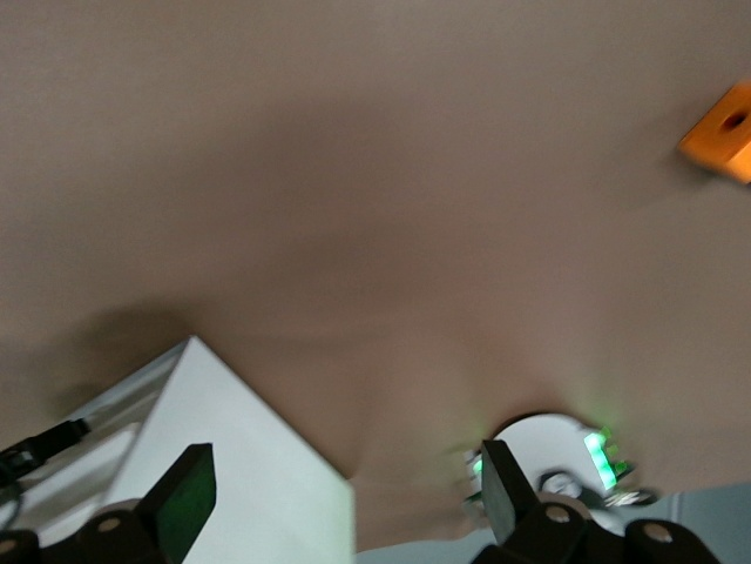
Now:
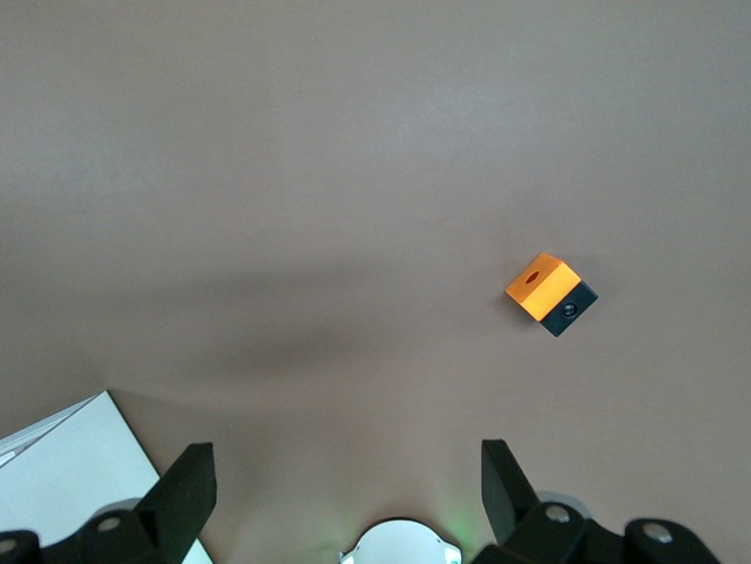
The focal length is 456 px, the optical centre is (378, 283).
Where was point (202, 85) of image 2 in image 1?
out of view
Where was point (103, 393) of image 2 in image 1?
[193, 338]
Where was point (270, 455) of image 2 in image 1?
[391, 372]
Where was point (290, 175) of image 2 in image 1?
[387, 19]
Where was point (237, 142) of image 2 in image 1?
out of view
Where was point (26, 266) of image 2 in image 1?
[58, 204]
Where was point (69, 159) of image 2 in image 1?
[68, 42]
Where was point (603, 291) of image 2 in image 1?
out of view
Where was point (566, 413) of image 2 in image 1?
[734, 282]
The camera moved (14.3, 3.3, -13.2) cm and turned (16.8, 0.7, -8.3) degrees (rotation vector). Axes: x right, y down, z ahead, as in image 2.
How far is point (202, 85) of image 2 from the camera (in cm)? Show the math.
Same point in image 1: out of view, so can't triangulate
Estimated depth ≈ 56.6 cm
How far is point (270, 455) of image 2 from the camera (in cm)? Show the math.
Same point in image 1: (391, 372)
Lens distortion: small
With the camera's turn undone = (391, 372) rotated by (-16.8, -0.7, 8.3) degrees = (362, 524)
Shift in x = 362 - 270 = 92 px
Pixels from centre = 362 - 378 = -16 px
Depth = (focal length × move right - pixels from centre × move ahead) / shift = (456 × 14.3 - (-16) × (-13.2)) / 92 = (6520.8 - 211.2) / 92 = 6309.6 / 92 = 68.6 cm
